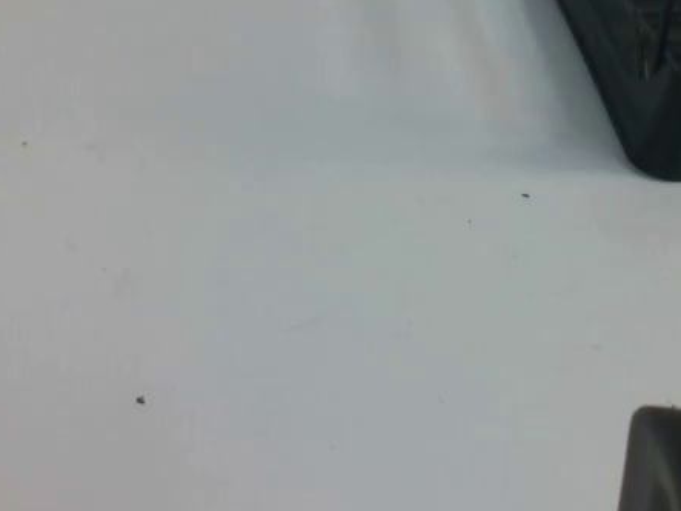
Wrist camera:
> Estimate the true distance between point [389, 440] and point [49, 388]. [cm]
11.6
> Please report the distance between the lens and point [485, 227]. [cm]
37.6
> Where along the depth axis is point [49, 388], counting from the camera, in cm?
31.7
> Measured from the camera, is point [119, 325] farther than point [438, 505]? Return a boolean.
True
> What's the distance to point [587, 431] from the camera position, in cm?
29.7
> Quick check: how far is point [587, 431] from point [438, 505], in cm?
5.6
